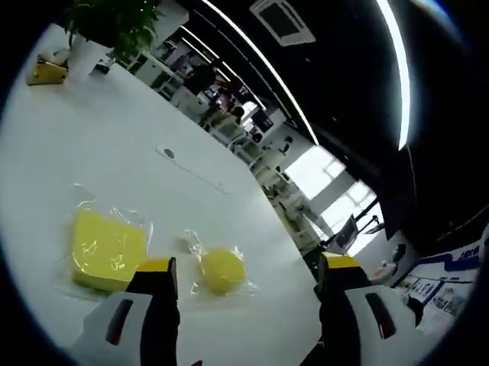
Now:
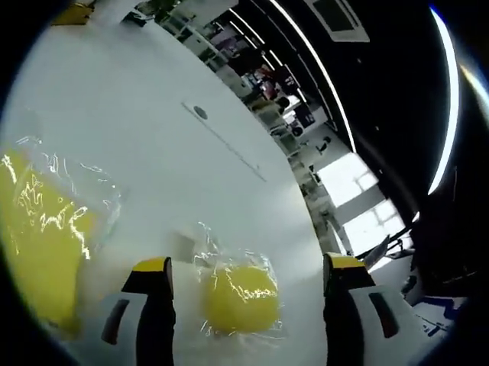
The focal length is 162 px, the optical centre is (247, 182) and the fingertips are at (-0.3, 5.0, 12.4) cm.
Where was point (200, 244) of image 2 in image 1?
[191, 242]
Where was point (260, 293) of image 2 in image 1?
[234, 264]
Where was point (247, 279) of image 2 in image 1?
[224, 256]
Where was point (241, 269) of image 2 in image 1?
[219, 250]
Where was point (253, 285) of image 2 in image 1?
[228, 259]
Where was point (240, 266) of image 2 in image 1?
[218, 249]
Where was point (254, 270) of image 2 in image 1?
[228, 251]
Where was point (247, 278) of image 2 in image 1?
[224, 255]
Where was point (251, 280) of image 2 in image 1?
[227, 257]
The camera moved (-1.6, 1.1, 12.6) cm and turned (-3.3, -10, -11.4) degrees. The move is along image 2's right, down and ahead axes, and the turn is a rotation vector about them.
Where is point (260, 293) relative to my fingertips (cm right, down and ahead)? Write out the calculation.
Same point in image 1: (234, 264)
Lens distortion: too large to triangulate
Depth: about 13.0 cm
Right of the camera: about 1.2 cm
Down from the camera: about 10.8 cm
From the fingertips = (right, down, depth) - fingertips = (1.2, 10.8, 13.0) - (-0.3, 5.0, 12.4) = (1.5, 5.8, 0.6) cm
Between the fingers? no
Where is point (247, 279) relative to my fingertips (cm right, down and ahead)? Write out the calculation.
Same point in image 1: (224, 256)
Lens distortion: too large to triangulate
Depth: about 13.0 cm
Right of the camera: about 0.0 cm
Down from the camera: about 8.9 cm
From the fingertips = (right, down, depth) - fingertips = (0.0, 8.9, 13.0) - (-0.3, 5.0, 12.4) = (0.3, 3.9, 0.6) cm
Between the fingers? no
